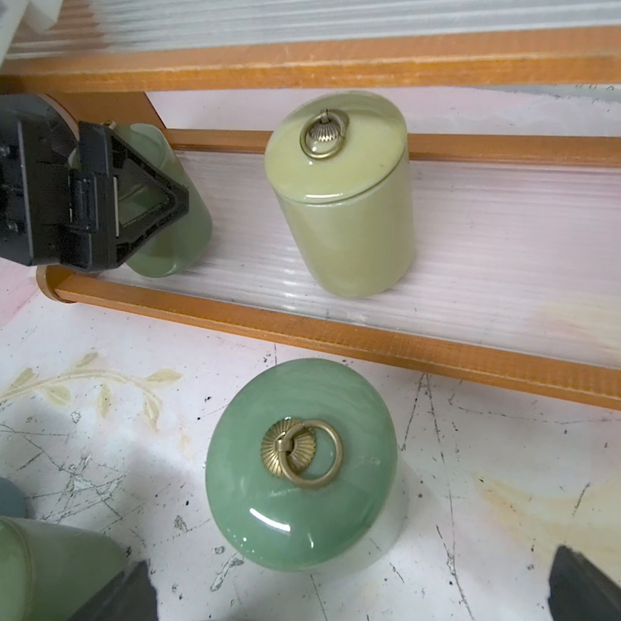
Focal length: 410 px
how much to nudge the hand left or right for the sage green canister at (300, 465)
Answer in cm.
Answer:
Left: 1.9 cm.
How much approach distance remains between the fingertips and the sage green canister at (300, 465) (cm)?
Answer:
5.5 cm.
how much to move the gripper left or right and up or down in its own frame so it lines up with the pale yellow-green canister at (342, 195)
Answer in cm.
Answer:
Left: 0.5 cm, up: 5.9 cm.
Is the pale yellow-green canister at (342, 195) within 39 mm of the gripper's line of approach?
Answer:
No.
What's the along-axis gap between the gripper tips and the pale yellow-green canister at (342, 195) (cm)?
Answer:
15.1 cm.
